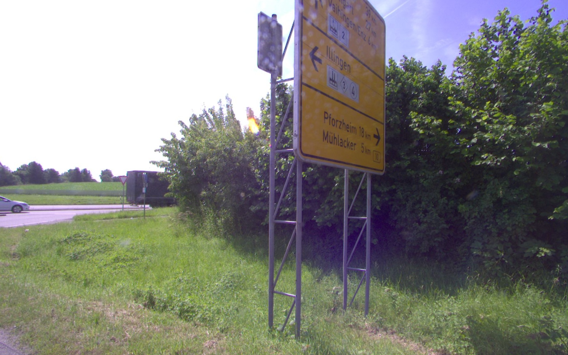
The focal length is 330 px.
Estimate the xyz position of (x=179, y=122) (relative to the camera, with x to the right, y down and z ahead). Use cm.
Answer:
(-434, -219, 1402)

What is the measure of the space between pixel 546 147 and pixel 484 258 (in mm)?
2278

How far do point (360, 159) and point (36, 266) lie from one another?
25.8ft

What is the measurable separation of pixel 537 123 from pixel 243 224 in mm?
8466

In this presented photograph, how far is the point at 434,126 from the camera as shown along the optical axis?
6584mm

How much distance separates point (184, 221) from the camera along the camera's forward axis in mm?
14208

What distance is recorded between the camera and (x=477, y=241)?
265 inches

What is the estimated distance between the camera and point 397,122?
7485 mm

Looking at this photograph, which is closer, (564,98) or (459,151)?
(564,98)

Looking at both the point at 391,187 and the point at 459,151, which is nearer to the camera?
the point at 459,151

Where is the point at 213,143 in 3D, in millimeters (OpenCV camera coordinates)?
(-2170, -1004, 10325)

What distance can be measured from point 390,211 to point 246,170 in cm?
462

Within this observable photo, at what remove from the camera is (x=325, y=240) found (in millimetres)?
9123

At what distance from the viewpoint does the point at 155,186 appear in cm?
3530

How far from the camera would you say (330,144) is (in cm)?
415

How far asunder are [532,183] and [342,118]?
4.36 m

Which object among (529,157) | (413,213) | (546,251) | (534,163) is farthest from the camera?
(413,213)

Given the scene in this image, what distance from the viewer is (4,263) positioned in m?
7.91

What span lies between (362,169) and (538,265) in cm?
394

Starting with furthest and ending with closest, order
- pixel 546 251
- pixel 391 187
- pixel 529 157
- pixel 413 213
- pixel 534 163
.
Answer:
pixel 391 187, pixel 413 213, pixel 529 157, pixel 534 163, pixel 546 251

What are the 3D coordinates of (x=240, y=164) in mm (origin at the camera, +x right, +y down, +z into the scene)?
(-1377, -403, 10685)

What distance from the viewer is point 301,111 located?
369cm

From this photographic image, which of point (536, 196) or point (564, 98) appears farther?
point (536, 196)
